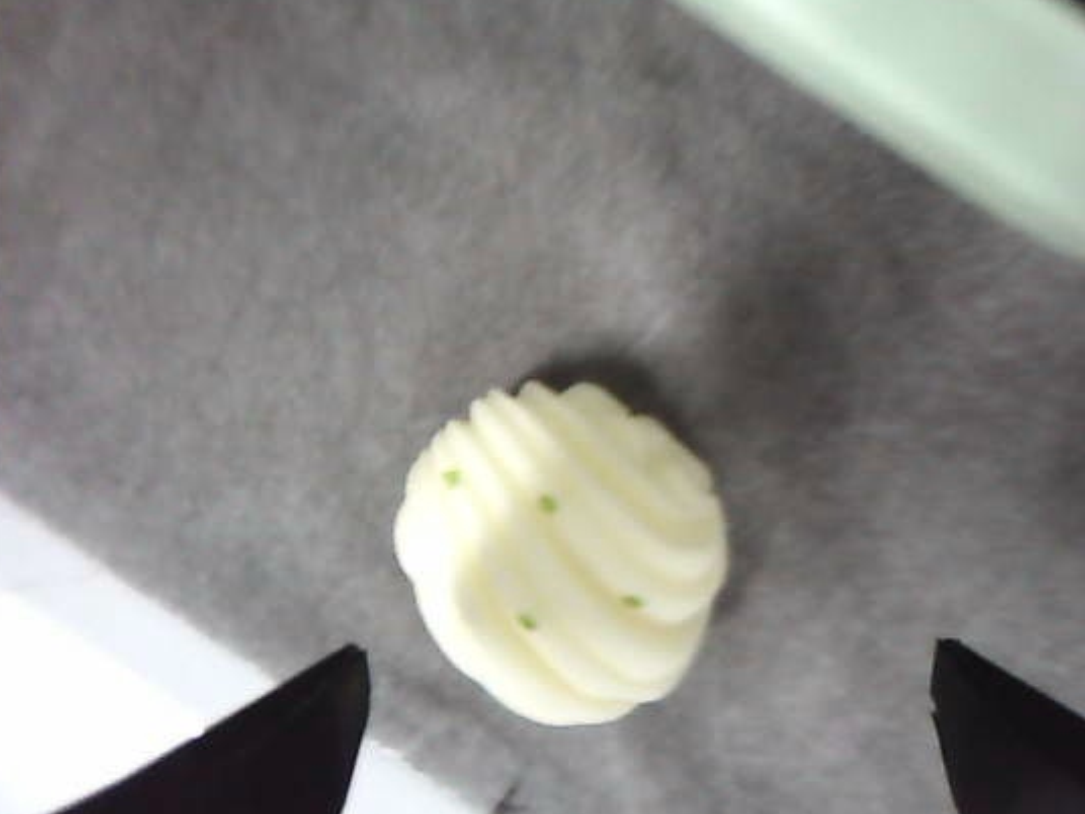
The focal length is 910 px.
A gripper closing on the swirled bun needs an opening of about 5.5 cm.
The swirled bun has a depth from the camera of 13.4 cm.
